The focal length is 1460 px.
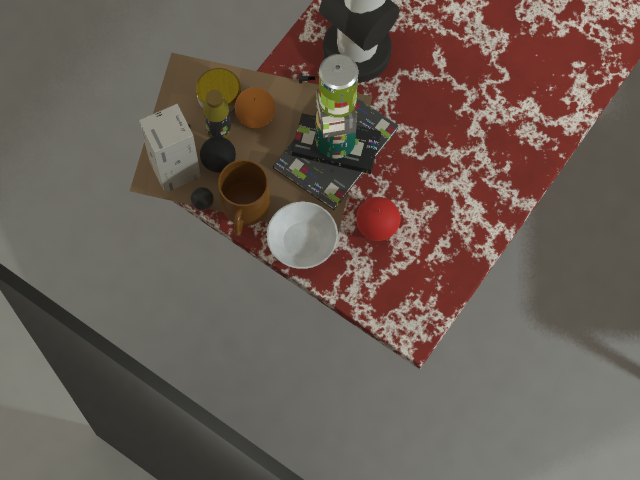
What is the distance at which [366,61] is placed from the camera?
9.116 ft

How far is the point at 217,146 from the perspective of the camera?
8.803 ft

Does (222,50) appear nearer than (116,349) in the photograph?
No

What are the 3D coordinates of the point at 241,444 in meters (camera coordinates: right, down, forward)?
(-0.116, 0.303, 2.164)

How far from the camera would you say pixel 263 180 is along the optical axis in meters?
2.675

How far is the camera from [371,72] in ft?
9.099

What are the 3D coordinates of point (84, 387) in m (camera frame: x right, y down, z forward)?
(-0.443, 0.277, 2.746)

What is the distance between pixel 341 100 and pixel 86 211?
1.273m

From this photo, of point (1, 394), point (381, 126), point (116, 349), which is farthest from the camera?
point (1, 394)

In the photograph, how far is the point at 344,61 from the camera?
2452mm

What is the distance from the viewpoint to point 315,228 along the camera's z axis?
2.697 metres

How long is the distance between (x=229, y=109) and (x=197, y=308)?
0.855 metres

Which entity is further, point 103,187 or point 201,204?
point 103,187

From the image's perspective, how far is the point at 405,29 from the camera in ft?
9.321

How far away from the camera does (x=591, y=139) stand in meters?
3.657

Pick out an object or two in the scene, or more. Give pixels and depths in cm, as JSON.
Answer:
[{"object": "ball", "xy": [217, 153], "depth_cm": 268.1}, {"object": "bottle", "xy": [216, 115], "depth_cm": 266.1}]

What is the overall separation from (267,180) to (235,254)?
0.944m

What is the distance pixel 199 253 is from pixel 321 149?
929 millimetres
